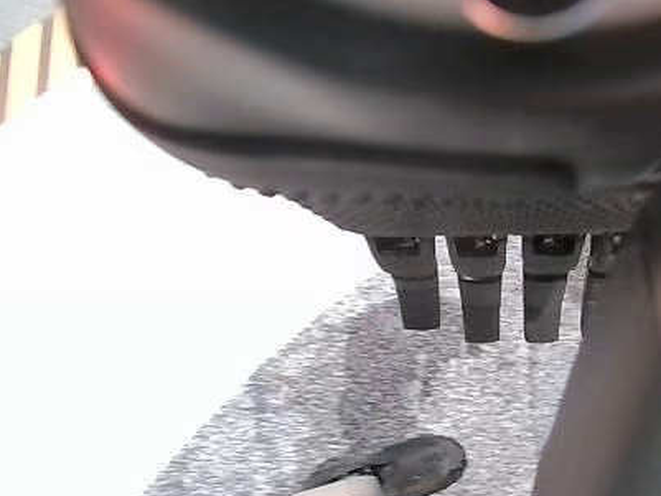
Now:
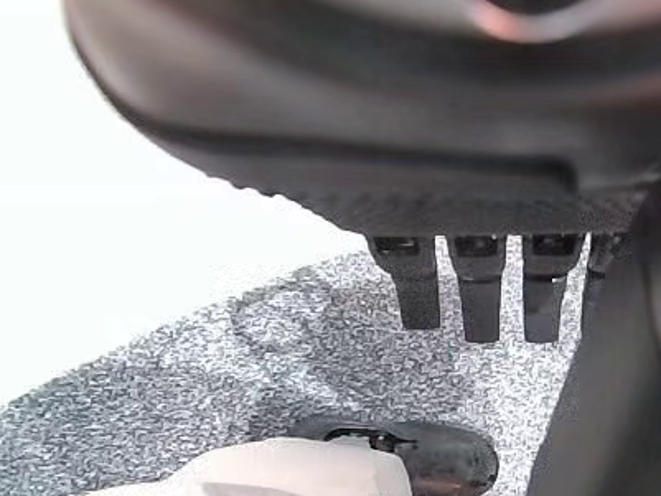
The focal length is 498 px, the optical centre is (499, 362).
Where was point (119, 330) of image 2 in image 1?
[142, 474]
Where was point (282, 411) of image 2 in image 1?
[286, 483]
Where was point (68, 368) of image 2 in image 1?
out of view
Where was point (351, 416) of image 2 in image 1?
[338, 465]
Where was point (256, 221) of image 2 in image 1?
[206, 352]
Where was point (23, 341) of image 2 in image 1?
out of view
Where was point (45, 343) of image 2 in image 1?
out of view
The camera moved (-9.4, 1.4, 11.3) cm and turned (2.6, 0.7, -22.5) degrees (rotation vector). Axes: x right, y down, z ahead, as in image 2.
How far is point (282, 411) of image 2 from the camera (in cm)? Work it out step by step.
In image 1: (286, 483)
Lens distortion: small
With the camera's turn undone = (286, 483) rotated by (-2.6, -0.7, 22.5) degrees = (242, 414)
Parallax in x = 242 − 282 = -40 px
Pixels from centre = 242 − 499 = -257 px
Depth = (focal length × move right − pixels from centre × move ahead) / parallax = (498 × (-9.4) − (-257) × 11.3) / (-40) = (-4681.2 − (-2904.1)) / (-40) = -1777.1 / (-40) = 44.4 cm
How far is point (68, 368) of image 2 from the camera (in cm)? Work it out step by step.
In image 1: out of view, so can't triangulate
Depth by eye ≈ 41.7 cm
